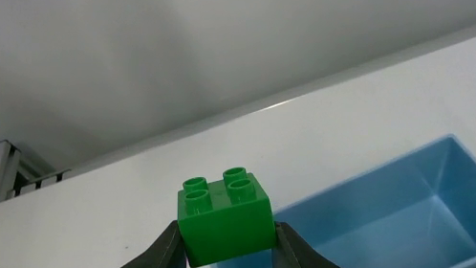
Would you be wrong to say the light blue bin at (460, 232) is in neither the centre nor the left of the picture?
no
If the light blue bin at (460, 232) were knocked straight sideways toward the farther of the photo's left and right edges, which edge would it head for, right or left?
left
